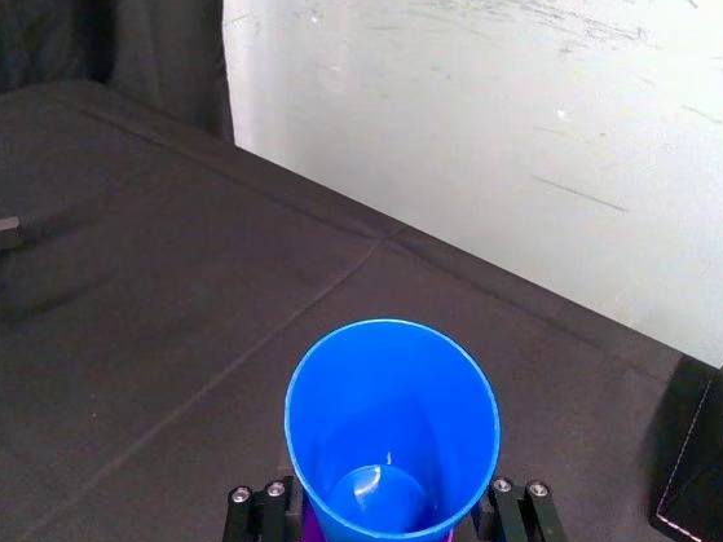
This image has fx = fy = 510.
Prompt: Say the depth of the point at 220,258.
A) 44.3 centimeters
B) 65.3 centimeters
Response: A)

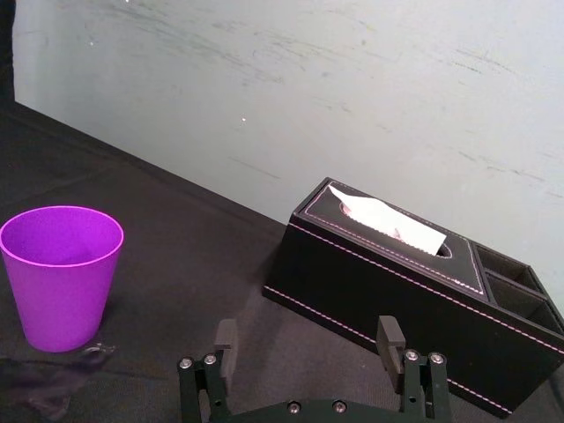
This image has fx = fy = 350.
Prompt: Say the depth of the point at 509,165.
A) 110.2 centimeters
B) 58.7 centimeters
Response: B)

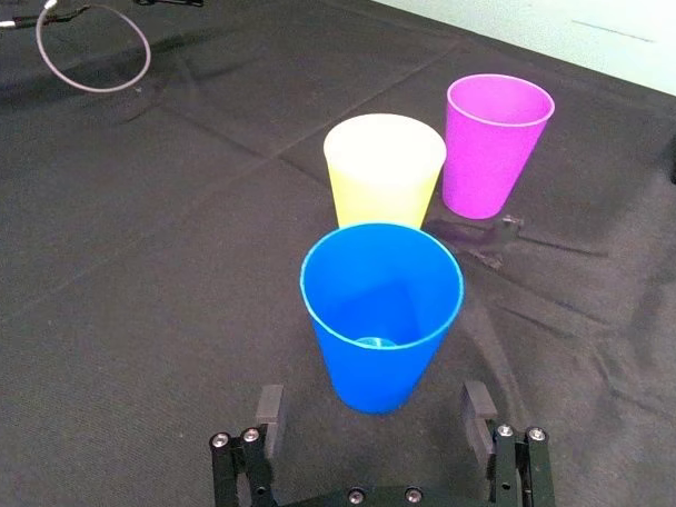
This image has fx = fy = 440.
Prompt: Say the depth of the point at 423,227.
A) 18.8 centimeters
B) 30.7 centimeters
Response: B)

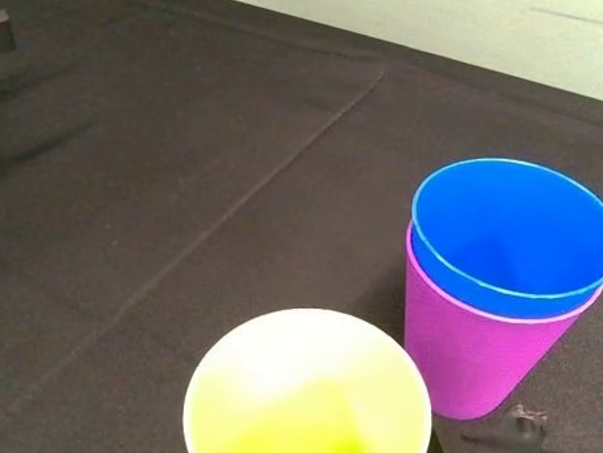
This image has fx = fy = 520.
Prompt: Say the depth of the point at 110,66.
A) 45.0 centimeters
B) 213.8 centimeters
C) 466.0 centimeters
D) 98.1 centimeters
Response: A)

